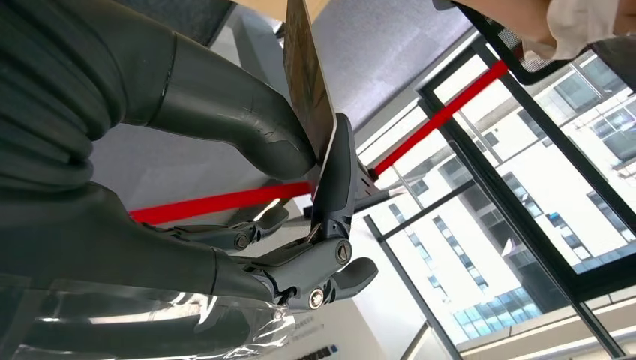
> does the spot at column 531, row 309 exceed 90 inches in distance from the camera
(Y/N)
Y
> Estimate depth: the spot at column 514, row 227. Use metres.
approximately 3.033 metres
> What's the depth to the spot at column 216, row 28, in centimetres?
approximately 143.9 centimetres
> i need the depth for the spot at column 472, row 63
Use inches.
approximately 132.5 inches
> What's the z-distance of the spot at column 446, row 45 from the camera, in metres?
approximately 3.071 metres
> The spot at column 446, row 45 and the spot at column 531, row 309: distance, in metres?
approximately 2.719 metres
